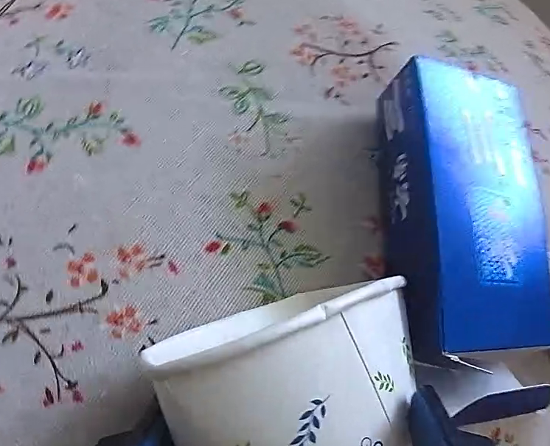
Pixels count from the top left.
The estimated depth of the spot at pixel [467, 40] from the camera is 9.3 in.
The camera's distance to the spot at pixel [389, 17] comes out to 8.5 in.
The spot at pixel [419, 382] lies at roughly 4.9 in from the camera.
